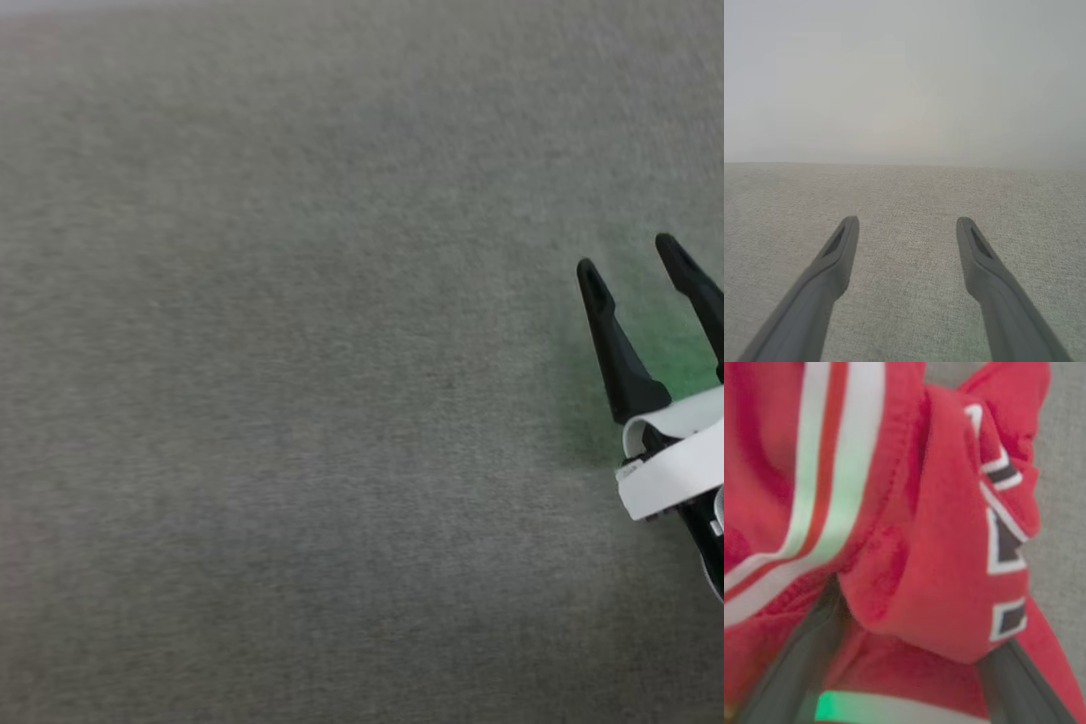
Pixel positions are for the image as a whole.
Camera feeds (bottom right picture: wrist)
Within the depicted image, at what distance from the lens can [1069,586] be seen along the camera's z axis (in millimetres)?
123

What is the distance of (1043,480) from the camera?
128mm

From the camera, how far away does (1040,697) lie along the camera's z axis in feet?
0.189

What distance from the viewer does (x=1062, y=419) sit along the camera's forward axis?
133 mm

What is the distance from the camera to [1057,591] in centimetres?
12.3

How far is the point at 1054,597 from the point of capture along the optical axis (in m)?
0.122

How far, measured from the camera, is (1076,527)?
0.126 metres

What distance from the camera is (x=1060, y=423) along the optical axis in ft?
0.434

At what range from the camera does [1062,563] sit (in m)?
0.124
